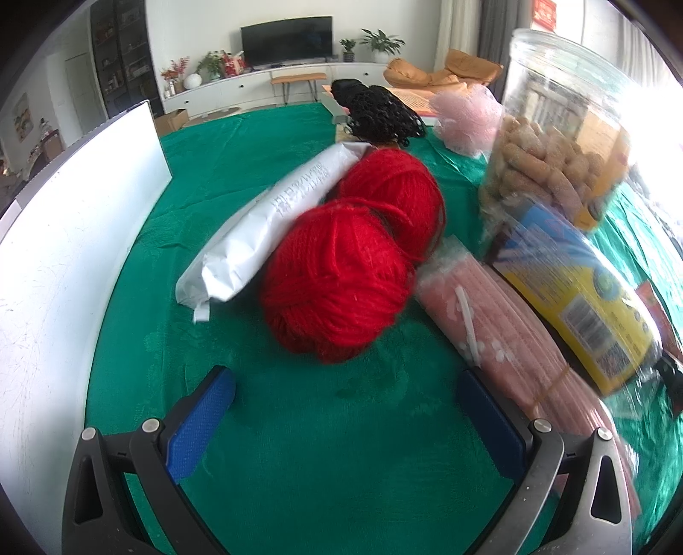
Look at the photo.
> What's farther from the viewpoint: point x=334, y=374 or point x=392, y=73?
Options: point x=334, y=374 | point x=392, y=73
point x=392, y=73
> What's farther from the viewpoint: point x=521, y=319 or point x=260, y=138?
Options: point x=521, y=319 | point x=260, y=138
point x=260, y=138
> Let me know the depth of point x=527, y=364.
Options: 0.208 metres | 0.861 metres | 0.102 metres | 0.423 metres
0.102 metres
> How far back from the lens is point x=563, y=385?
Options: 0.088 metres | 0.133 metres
0.088 metres
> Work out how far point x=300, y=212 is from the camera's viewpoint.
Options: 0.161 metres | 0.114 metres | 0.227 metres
0.114 metres
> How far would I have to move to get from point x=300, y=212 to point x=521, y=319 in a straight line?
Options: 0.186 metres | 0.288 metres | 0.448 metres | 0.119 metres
0.119 metres
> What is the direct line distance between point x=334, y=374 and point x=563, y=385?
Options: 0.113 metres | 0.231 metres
0.113 metres
